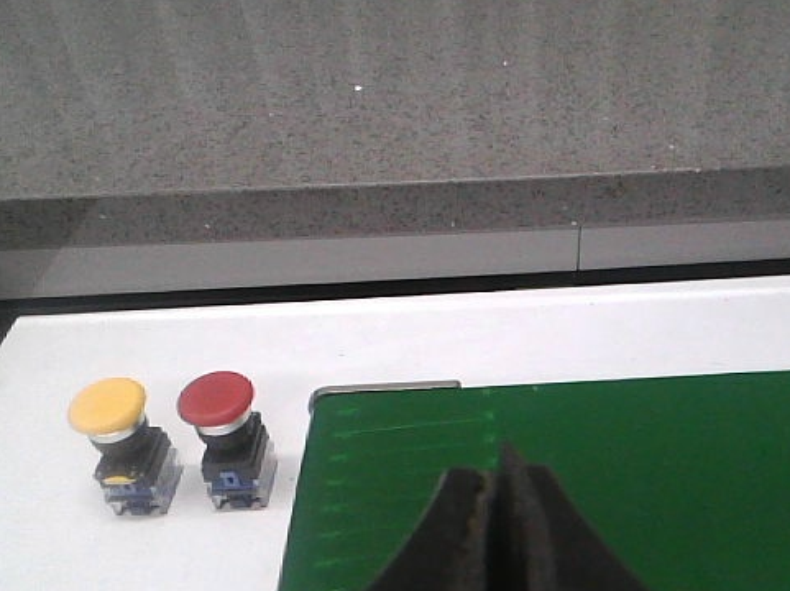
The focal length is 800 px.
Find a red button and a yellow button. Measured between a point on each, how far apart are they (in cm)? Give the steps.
Red button: pixel (217, 396), depth: about 41.8 cm
Yellow button: pixel (107, 407), depth: about 41.4 cm
Offset in the image plane: about 5.4 cm
Depth offset = 41.8 - 41.4 = 0.4 cm
Distance = sqrt(offset in the image plane^2 + depth offset^2) = sqrt(5.4^2 + 0.4^2) = 5.4 cm
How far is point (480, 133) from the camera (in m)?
0.584
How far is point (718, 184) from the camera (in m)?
0.542
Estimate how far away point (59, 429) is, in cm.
50.9
